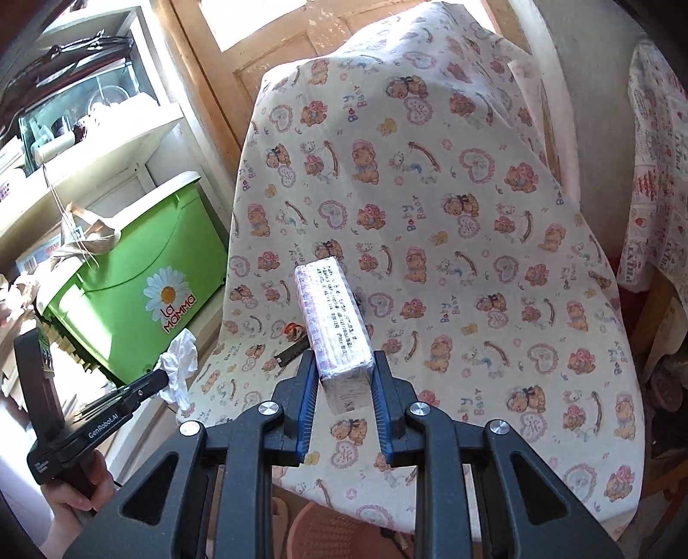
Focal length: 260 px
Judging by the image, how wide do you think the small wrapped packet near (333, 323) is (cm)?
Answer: 2.5cm
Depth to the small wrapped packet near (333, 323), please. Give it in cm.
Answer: 12.0cm
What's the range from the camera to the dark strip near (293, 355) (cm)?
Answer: 33.7cm
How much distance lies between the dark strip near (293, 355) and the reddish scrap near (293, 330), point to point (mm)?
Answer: 40mm
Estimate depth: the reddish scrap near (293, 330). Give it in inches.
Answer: 14.3in
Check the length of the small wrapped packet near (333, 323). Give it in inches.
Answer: 3.3in
